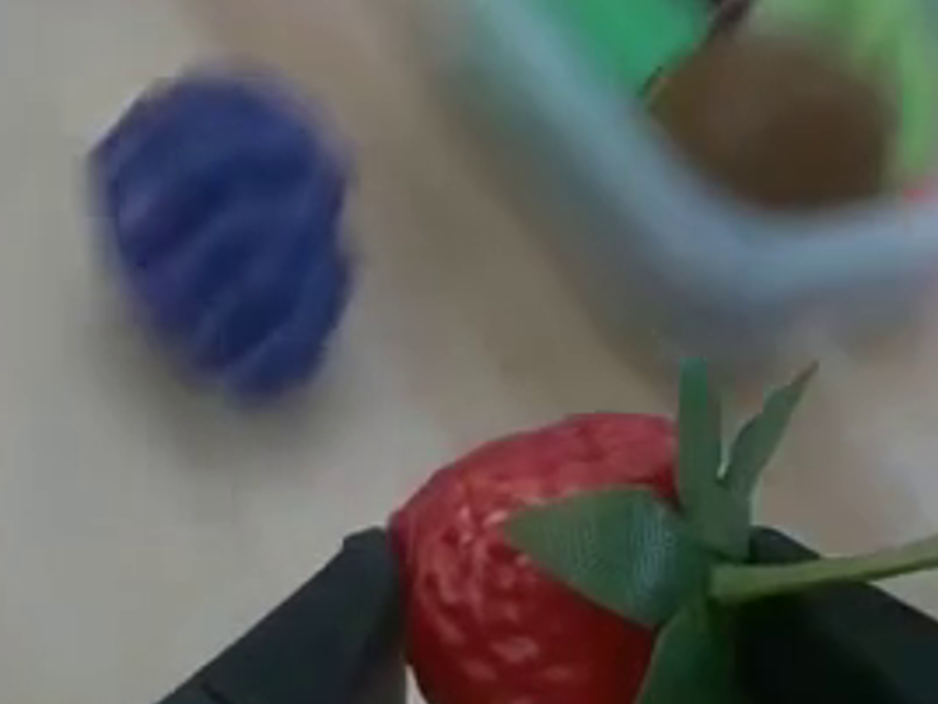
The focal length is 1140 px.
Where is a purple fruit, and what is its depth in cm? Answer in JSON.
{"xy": [218, 173], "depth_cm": 20.2}
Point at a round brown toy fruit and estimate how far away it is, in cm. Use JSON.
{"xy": [778, 124], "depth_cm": 21.1}
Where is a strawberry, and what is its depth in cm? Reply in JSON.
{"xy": [575, 534], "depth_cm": 8.6}
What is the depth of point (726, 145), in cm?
21.3
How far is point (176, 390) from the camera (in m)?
0.224
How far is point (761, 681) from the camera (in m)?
0.093
